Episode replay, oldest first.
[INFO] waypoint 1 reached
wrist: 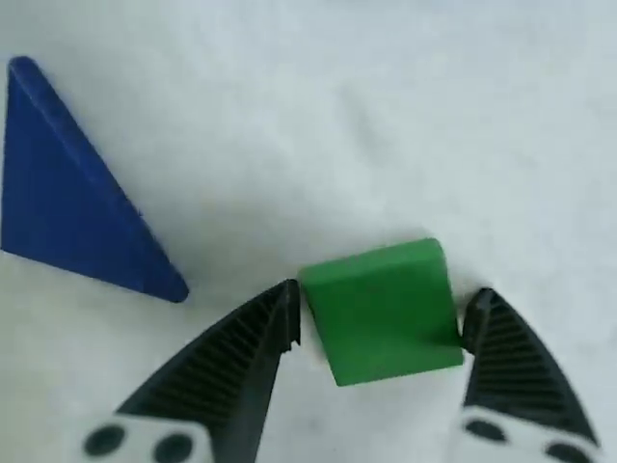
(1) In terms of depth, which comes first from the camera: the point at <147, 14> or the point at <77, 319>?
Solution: point at <147, 14>
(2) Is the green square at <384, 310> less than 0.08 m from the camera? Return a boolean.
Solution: false
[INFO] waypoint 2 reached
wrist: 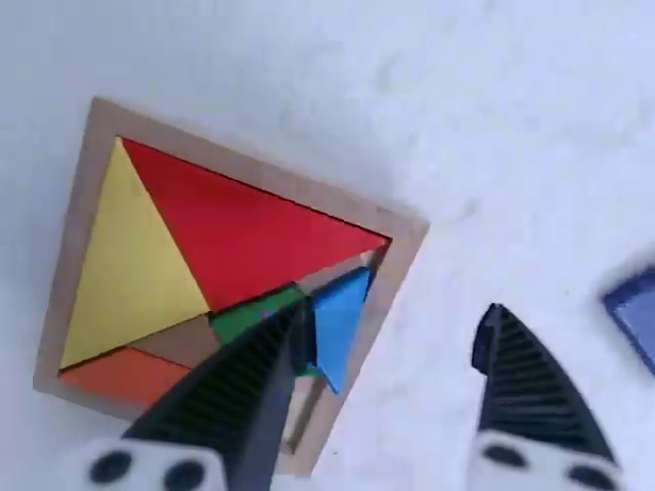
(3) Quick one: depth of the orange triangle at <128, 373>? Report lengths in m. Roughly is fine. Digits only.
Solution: 0.18
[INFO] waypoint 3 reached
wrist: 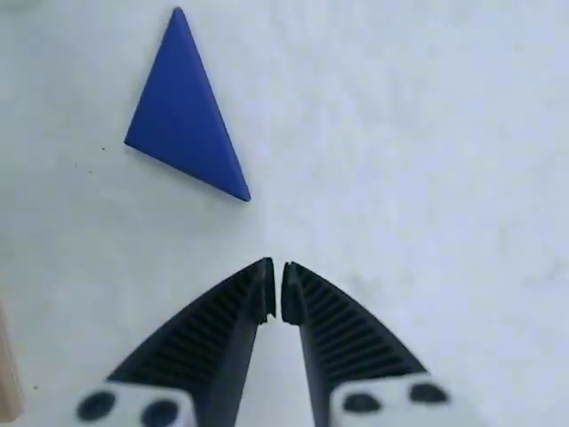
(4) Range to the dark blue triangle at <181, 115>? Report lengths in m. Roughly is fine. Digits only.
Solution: 0.13
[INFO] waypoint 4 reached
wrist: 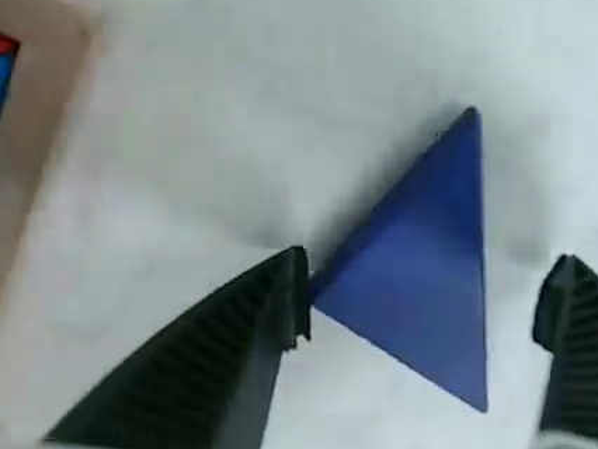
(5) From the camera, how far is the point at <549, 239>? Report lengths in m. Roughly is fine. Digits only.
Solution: 0.12
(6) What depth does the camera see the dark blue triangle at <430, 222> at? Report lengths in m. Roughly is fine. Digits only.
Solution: 0.11
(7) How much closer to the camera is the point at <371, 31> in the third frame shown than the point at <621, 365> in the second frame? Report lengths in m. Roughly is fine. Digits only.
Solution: 0.04
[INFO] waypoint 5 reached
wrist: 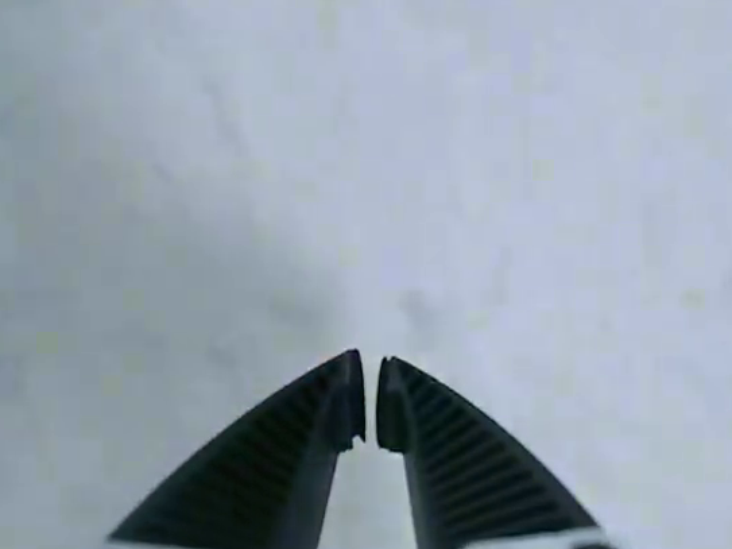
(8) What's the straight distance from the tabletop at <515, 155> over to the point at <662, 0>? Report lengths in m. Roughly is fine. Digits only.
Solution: 0.04
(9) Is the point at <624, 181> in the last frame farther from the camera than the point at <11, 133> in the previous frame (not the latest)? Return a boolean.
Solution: true
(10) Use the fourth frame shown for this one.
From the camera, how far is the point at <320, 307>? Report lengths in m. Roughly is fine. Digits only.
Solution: 0.12
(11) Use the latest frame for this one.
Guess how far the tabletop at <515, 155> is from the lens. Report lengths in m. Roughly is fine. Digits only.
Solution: 0.13
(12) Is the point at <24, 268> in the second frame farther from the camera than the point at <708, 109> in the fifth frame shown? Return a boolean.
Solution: true
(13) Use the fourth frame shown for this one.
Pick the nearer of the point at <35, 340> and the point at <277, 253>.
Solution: point at <277, 253>
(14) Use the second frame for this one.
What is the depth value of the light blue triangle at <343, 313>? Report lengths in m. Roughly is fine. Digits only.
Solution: 0.16
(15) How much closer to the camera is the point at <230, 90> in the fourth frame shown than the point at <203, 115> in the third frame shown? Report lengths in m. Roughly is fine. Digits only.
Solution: 0.02
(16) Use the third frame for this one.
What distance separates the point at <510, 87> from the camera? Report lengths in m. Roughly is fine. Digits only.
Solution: 0.13
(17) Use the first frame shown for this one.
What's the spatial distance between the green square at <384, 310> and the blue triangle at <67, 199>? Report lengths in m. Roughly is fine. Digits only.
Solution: 0.08
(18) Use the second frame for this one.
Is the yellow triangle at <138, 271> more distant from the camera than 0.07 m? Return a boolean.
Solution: true
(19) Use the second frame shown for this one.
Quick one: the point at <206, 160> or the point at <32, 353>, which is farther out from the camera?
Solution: point at <32, 353>
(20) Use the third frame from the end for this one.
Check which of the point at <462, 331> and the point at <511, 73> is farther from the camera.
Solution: point at <462, 331>
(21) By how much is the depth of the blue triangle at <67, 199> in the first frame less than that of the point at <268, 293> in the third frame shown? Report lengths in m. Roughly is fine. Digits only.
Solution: 0.02
